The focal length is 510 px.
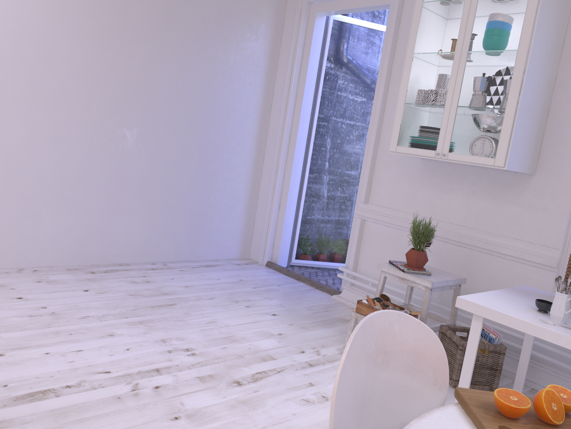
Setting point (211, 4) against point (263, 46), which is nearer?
point (211, 4)

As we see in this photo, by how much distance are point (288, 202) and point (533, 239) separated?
2.31 metres

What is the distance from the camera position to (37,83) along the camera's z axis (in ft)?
11.7

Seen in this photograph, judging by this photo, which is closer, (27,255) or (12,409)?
(12,409)

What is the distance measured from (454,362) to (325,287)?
1624 millimetres

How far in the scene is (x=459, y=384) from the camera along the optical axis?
7.83 feet

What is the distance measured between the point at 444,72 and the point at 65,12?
263cm

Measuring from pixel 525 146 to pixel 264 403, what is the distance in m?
2.03

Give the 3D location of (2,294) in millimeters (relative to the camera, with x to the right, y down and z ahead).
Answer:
(-1763, 500, 3187)

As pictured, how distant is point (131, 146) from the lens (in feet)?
13.5

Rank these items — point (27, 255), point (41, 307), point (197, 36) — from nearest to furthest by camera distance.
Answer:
point (41, 307)
point (27, 255)
point (197, 36)

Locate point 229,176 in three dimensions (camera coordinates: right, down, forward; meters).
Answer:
(-0.53, -0.36, 4.81)

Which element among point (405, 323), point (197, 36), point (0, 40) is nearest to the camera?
point (405, 323)

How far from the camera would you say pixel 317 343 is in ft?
10.5

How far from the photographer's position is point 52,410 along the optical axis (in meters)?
2.06

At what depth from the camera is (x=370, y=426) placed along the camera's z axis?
1212 millimetres

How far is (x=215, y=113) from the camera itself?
4.56 m

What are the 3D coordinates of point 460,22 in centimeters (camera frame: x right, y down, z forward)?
(105, -115, 306)

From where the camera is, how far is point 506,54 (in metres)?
2.84

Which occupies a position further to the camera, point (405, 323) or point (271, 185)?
point (271, 185)

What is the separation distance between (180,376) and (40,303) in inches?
48.0

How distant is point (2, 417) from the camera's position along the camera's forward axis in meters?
1.96

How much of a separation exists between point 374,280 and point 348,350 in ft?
9.53
